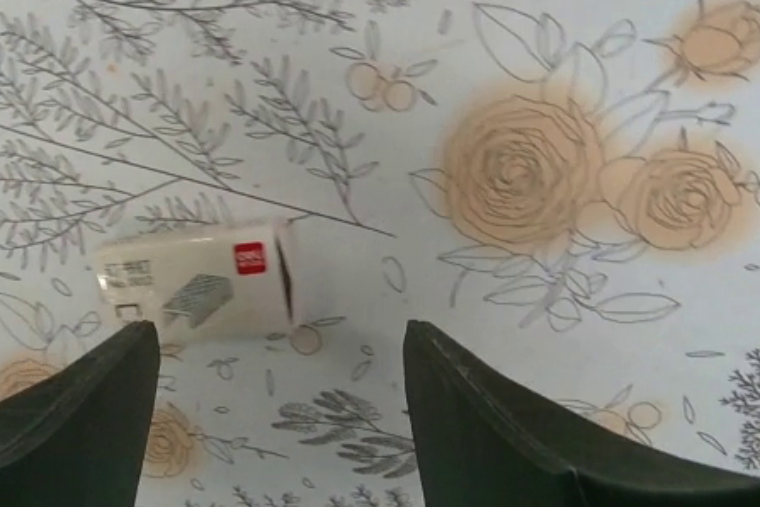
The real-world width of the small whitish staple box is close to 0.03 m.
Measured end to end, the small whitish staple box is approximately 0.06 m.
